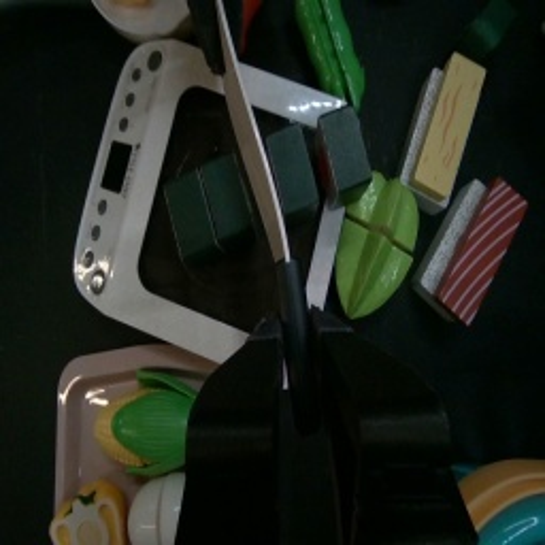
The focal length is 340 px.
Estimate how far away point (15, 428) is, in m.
0.26
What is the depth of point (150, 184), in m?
0.24
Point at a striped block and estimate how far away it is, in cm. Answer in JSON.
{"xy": [486, 235], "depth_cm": 24.0}
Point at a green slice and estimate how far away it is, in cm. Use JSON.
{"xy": [380, 239], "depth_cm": 23.3}
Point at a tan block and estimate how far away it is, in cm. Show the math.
Pixel: (443, 118)
Opposite edges: (411, 123), (466, 139)
Apparent span = √((466 - 411)² + (139 - 123)²) = 57 px
Physical span ≈ 4.1 cm
Depth = focal length · physical span / apparent span = 340 · 4.1 / 57 = 24.5 cm
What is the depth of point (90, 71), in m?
0.28
